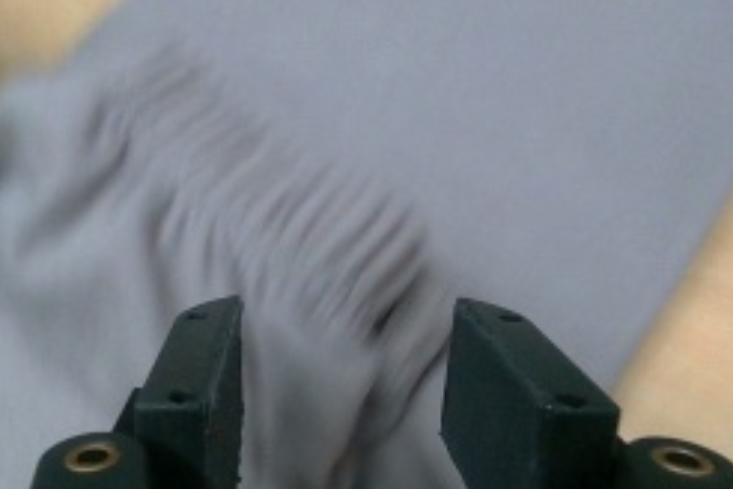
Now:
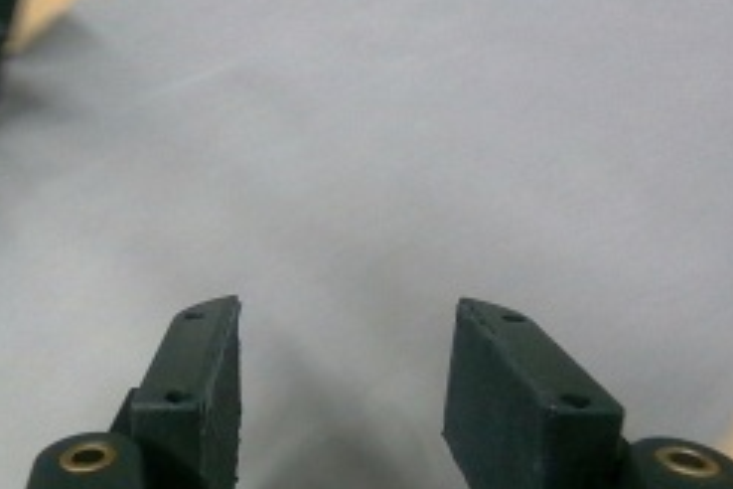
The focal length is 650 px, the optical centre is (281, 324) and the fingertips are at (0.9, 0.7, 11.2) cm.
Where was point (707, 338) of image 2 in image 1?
[611, 301]
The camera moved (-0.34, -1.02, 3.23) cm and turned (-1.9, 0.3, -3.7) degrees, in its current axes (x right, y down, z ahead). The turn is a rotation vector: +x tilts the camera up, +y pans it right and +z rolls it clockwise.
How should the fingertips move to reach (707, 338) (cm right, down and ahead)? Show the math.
In image 1: (611, 301)
Lens distortion: small
Without the rotation = (611, 301) rotated by (1.9, -0.3, 3.7) degrees = (609, 301)
Parallax in x = 609 - 707 = -98 px
Pixels from centre = 609 - 281 = 328 px
Depth = (focal length * move right - pixels from centre * move ahead) / parallax = (650 * (-0.34) - 328 * 3.23) / (-98) = (-221 - 1059.44) / (-98) = -1280.44 / (-98) = 13.1 cm
Right of the camera = (x - centre x) * depth / focal length = (707 - 281) * 13.1 / 650 = 8.6 cm
Down from the camera = (y - centre y) * depth / focal length = (338 - 324) * 13.1 / 650 = 0.3 cm
Offset = (right, down, depth) - fingertips = (8.6, 0.3, 13.1) - (0.9, 0.7, 11.2) = (7.7, -0.4, 1.9) cm
Between the fingers? no
